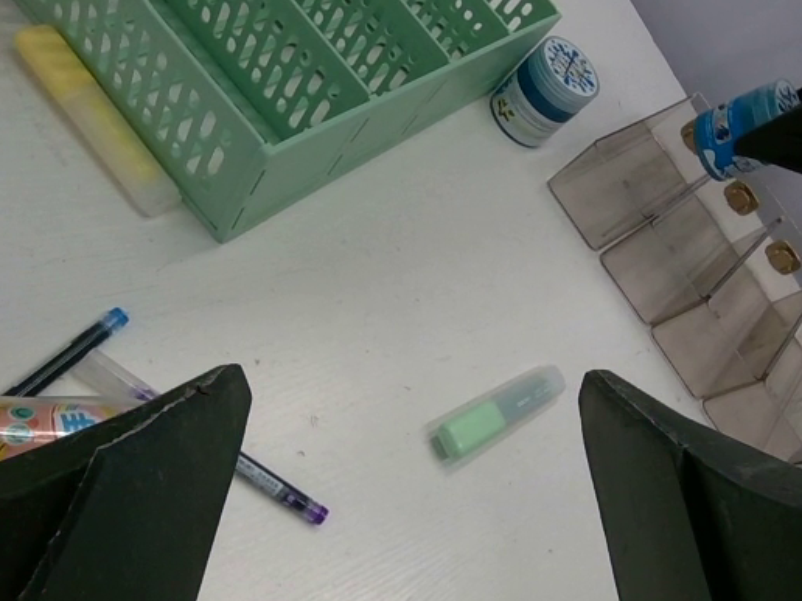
If a strip of tape covers one side edge of the picture far enough to hide the green highlighter @ (509, 407) but not the yellow highlighter @ (42, 47), which edge is it on: left or right?
[a] right [b] left
Answer: [a] right
To make more packing room between the gripper and the yellow highlighter @ (42, 47), which direction should the yellow highlighter @ (42, 47) be pushed, as seen from the camera, right or left?
[a] left [b] right
Answer: [a] left
